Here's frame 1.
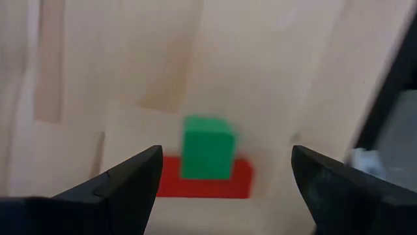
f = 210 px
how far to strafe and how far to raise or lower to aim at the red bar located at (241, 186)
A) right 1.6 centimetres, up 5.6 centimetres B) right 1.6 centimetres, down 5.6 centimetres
B
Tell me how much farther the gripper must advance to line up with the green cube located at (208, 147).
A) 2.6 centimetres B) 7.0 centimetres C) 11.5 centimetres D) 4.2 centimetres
A
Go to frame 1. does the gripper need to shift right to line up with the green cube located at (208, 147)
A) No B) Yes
A
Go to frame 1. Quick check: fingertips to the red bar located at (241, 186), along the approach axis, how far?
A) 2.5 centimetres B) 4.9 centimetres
B
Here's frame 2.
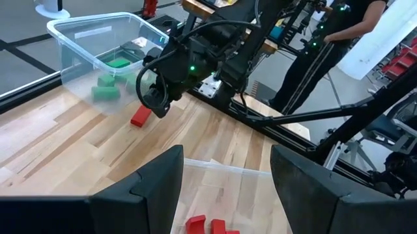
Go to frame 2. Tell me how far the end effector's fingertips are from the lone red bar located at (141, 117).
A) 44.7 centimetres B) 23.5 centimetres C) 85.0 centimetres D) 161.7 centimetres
A
